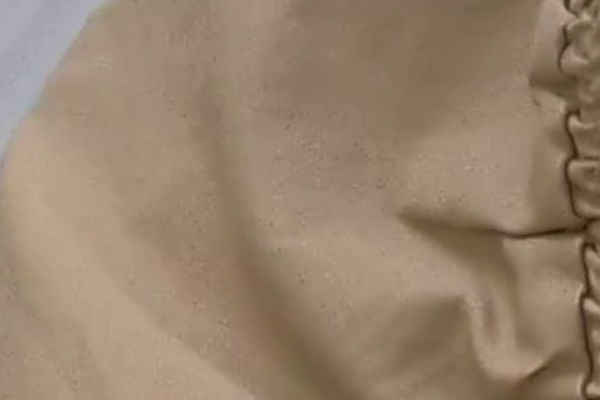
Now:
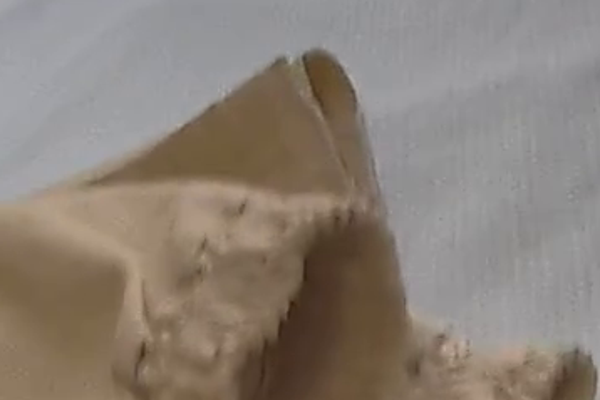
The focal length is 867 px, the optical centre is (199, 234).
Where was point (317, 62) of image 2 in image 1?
out of view
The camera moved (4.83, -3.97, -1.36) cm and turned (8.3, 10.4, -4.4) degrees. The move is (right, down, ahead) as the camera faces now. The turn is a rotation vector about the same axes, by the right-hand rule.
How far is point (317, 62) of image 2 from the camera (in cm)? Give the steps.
Same point in image 1: out of view, so can't triangulate
Estimated depth ≈ 22.8 cm
